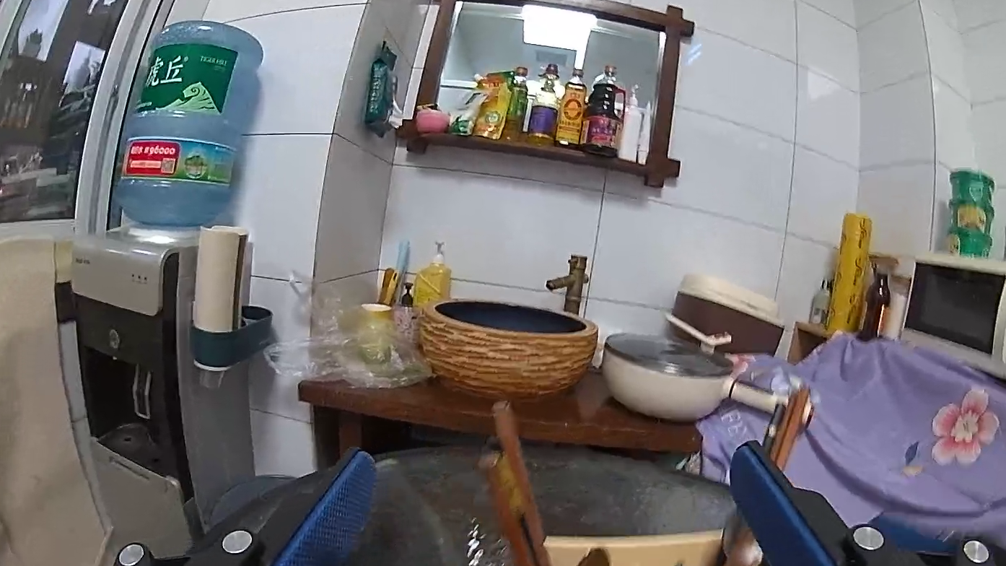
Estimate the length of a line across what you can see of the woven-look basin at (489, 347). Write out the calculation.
Actual size ≈ 35.2 cm
Edge pixels: (419, 337), (589, 364)
Apparent size = √((589 - 419)² + (364 - 337)²) = 172 px
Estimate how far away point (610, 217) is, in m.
1.21
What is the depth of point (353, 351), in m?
0.81
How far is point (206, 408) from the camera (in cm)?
64.1
